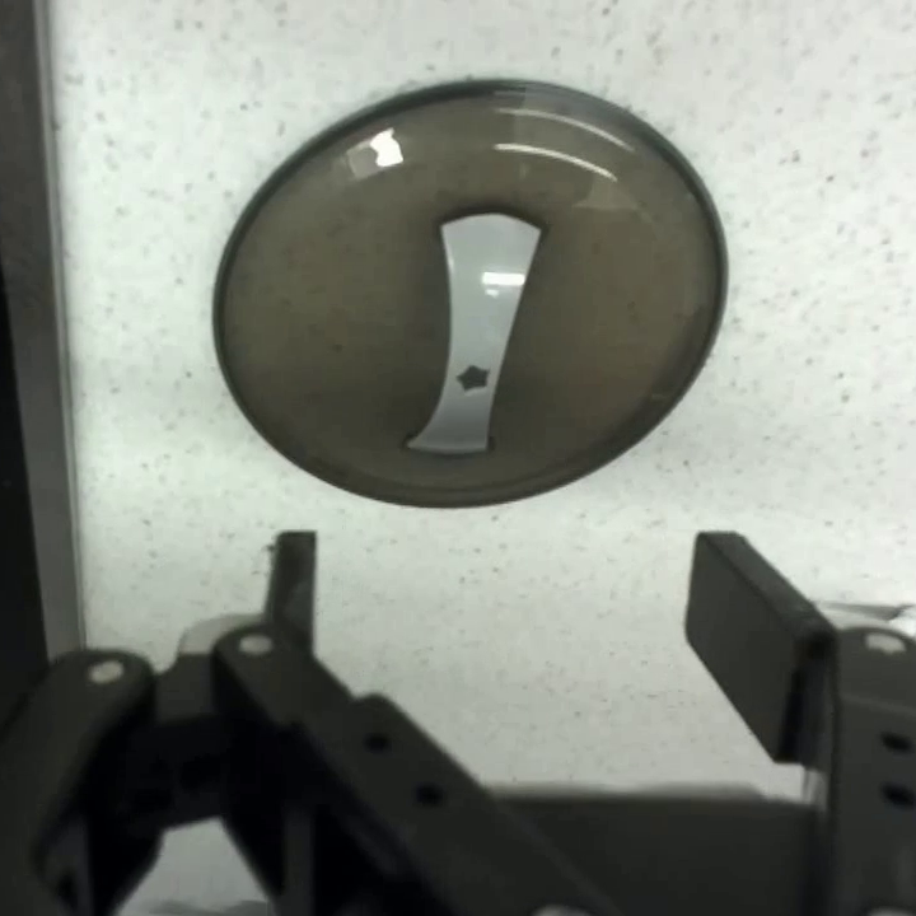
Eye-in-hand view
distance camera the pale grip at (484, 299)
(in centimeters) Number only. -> 18.8
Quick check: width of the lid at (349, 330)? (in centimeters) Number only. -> 10.6
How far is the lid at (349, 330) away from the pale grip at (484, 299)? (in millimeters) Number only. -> 30
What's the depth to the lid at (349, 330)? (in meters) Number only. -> 0.200
